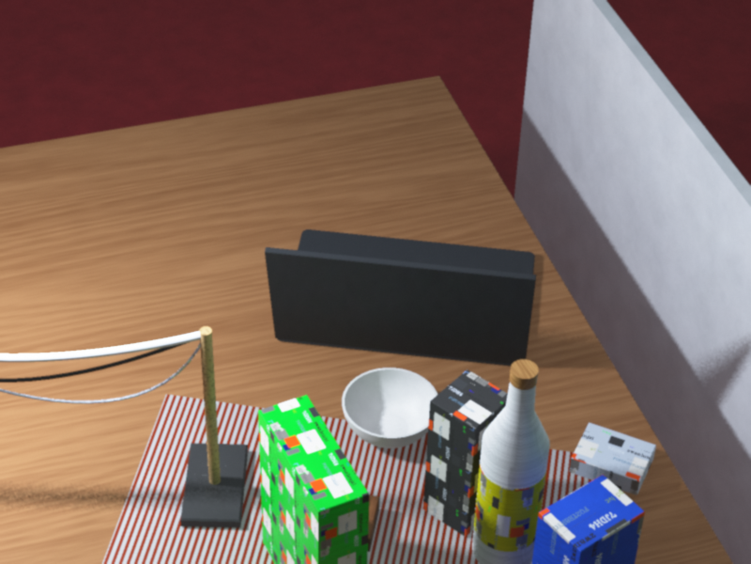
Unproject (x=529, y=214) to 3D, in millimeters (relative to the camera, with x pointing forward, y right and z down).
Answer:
(2916, 272, -118)

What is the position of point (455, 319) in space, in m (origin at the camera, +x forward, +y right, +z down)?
(2.141, 0.104, 0.048)

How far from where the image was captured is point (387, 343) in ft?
7.269

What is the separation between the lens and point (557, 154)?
8.975ft

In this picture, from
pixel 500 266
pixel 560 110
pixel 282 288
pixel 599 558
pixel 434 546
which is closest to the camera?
pixel 599 558

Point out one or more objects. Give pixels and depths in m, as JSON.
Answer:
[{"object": "box", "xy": [309, 490], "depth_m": 1.748}, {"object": "bottle", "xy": [512, 476], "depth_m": 1.845}]

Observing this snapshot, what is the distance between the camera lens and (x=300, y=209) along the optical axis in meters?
2.463

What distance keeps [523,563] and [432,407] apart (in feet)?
0.730

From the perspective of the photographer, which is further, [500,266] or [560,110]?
[560,110]

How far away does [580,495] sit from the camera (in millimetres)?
1822

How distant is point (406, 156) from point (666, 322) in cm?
47.4

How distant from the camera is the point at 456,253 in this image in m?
2.377

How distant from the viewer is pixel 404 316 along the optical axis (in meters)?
2.152

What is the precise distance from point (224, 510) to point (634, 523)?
50.3 cm

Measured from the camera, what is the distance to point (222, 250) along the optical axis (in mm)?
2388

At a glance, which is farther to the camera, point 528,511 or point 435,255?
point 435,255

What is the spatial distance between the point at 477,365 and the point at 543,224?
2.260ft

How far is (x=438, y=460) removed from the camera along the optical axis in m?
1.952
